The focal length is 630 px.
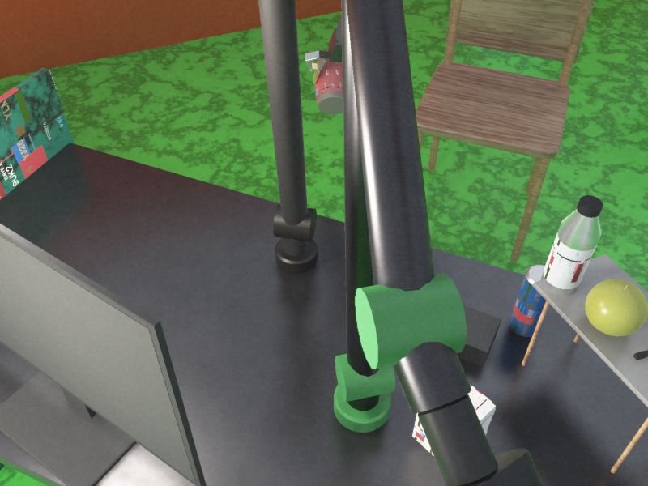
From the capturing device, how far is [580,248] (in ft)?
2.811

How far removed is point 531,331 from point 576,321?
20.0 centimetres

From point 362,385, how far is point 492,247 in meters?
1.400

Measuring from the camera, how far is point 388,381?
2.980 feet

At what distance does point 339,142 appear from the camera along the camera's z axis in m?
2.613

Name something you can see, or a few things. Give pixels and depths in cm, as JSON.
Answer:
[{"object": "bottle", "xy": [573, 248], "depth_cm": 86.1}, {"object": "can", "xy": [528, 304], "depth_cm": 104.6}, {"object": "jar", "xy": [330, 88], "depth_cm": 130.2}]

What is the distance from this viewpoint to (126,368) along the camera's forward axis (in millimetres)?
695

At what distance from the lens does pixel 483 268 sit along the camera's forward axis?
1.220m

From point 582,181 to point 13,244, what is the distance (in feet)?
7.330

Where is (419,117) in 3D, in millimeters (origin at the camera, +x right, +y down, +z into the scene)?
(290, -381, 1929)

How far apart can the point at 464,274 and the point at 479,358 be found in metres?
0.206

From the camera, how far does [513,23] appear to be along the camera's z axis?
2001 millimetres

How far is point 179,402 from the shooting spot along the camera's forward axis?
2.208 ft

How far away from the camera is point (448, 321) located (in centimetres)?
49.7

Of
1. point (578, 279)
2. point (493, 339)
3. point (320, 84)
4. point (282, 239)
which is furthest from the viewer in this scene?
point (320, 84)

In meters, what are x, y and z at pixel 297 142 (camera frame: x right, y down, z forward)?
(-0.041, -0.156, 0.986)

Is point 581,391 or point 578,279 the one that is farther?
point 581,391
